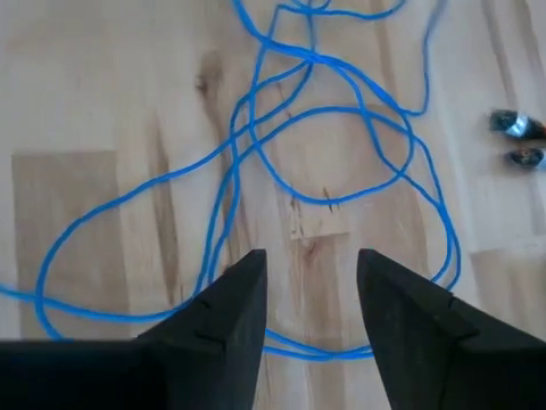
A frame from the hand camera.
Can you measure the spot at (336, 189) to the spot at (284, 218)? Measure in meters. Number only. 0.039
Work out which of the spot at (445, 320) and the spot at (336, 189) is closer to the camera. spot at (445, 320)
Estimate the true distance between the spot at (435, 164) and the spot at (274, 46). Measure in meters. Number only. 0.138
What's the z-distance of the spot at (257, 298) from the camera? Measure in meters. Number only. 0.079
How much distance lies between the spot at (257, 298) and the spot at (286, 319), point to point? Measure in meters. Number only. 0.134
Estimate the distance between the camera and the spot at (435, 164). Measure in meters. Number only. 0.258
